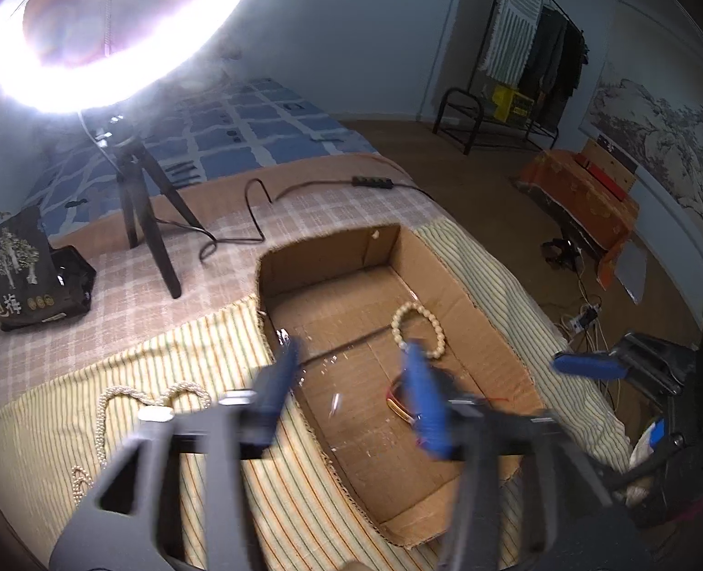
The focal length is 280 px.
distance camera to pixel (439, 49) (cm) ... 137.9
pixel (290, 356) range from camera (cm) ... 10.5
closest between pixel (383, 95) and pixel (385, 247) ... pixel (385, 247)
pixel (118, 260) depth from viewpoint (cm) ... 28.4
